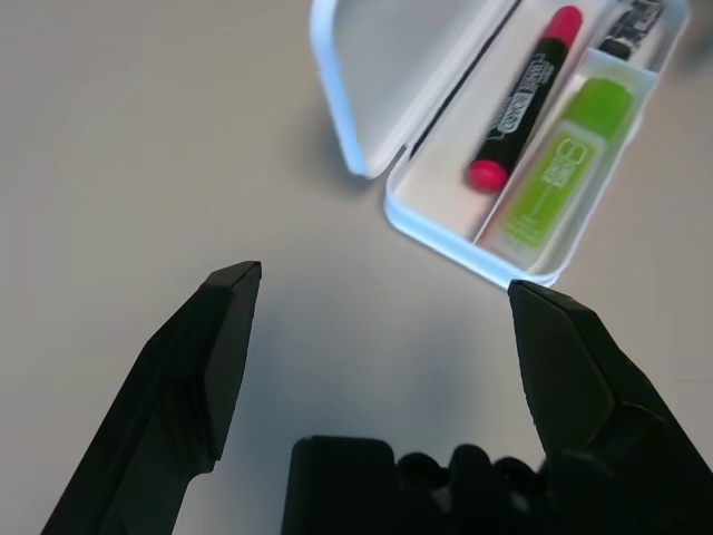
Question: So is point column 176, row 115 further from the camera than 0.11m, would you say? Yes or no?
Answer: yes

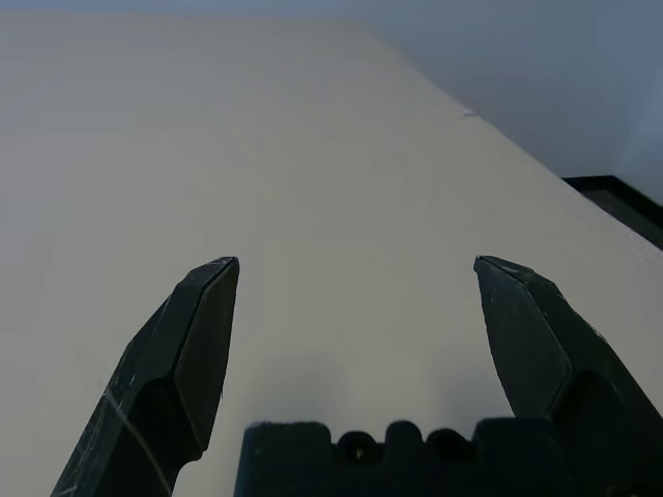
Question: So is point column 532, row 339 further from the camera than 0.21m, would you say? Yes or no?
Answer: no

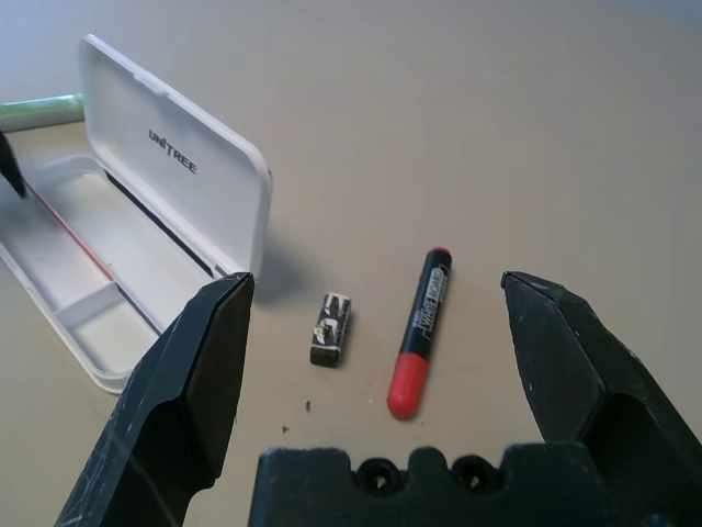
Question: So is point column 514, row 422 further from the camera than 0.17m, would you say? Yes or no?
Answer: yes

